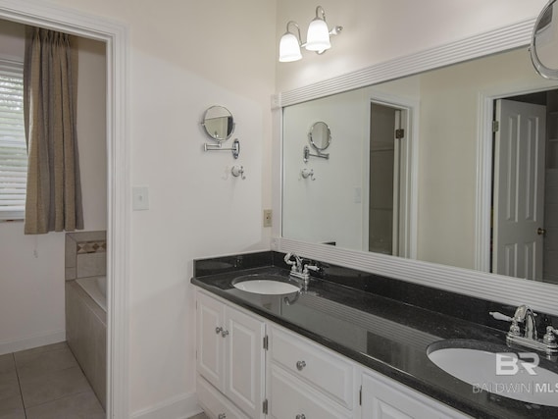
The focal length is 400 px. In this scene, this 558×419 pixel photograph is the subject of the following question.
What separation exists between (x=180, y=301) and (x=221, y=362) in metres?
0.43

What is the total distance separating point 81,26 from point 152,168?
2.34 feet

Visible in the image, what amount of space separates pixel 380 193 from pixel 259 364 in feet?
3.21

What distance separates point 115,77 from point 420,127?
146cm

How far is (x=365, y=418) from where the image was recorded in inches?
49.0

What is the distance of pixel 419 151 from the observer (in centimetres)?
178

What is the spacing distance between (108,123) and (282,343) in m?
1.34

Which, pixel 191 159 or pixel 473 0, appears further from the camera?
pixel 191 159

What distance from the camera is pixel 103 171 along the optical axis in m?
3.44

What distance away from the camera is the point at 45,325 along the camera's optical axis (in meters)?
3.23

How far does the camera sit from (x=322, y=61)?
2.18m

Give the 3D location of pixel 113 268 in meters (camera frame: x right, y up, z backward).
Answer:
(-0.83, -0.29, -2.00)

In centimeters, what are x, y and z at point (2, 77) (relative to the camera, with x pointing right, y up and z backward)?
(-206, 99, -298)

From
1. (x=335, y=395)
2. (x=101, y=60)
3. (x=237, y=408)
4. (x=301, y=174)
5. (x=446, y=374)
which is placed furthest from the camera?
(x=101, y=60)

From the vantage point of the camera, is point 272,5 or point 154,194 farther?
point 272,5

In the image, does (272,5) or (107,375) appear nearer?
(107,375)

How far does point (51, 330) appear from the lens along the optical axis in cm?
325

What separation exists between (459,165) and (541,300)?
0.58m

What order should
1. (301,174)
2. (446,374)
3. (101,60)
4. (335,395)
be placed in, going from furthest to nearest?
1. (101,60)
2. (301,174)
3. (335,395)
4. (446,374)

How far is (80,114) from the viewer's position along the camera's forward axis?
10.8 feet

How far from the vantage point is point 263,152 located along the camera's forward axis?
2511 mm

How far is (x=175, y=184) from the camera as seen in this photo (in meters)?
2.16

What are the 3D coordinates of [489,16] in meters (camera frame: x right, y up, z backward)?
(0.78, 0.71, -1.46)
